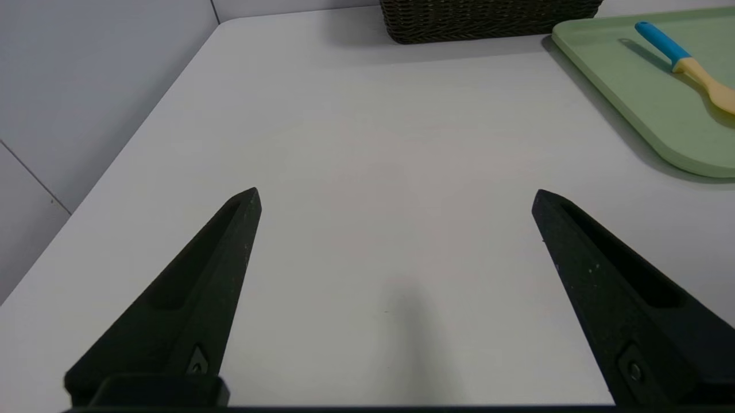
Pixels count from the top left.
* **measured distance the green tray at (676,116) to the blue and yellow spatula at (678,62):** 78 mm
